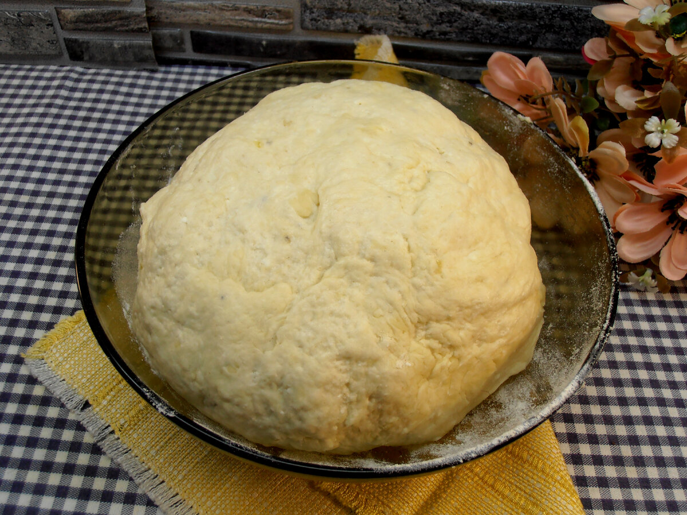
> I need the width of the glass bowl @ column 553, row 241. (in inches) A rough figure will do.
12 inches
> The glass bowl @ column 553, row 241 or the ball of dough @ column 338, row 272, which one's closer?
The ball of dough
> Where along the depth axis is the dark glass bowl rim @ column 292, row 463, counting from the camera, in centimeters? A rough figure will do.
32 centimeters
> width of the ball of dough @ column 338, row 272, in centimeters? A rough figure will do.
19 centimeters
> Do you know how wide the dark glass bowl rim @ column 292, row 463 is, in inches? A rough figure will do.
9 inches
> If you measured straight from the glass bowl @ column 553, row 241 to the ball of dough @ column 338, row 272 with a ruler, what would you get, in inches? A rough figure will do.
6 inches
